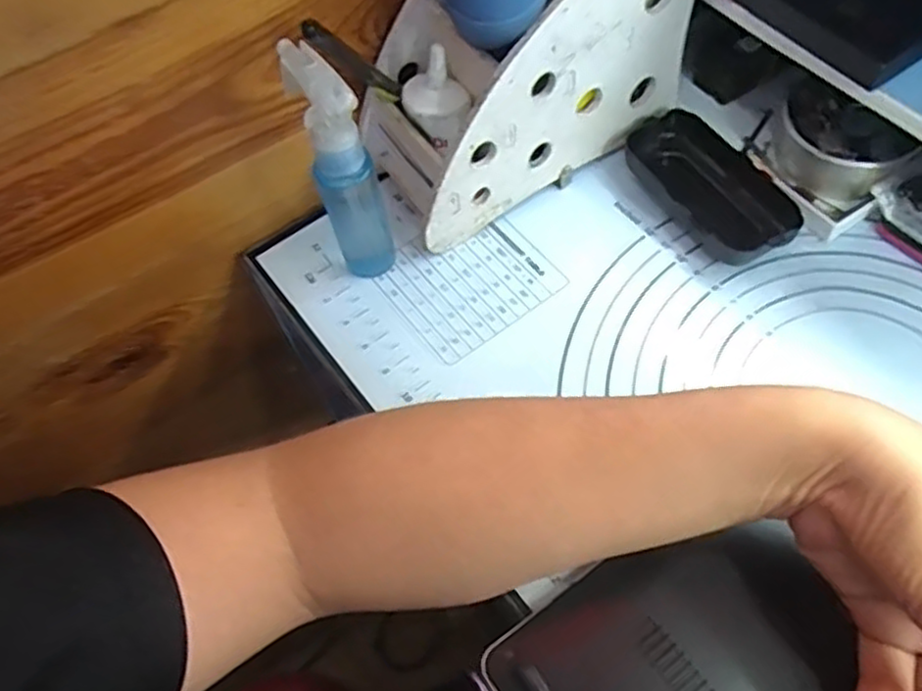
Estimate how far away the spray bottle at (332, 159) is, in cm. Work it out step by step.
Edge pixels: (305, 43), (377, 277)
True span ~ 12.3 cm
Span in pixels = sqrt((377 - 305)**2 + (277 - 43)**2) = 245 px
Focal length ~ 720 px
Distance = focal length * true span / span in pixels = 720 * 12.3 / 245 = 36.1 cm
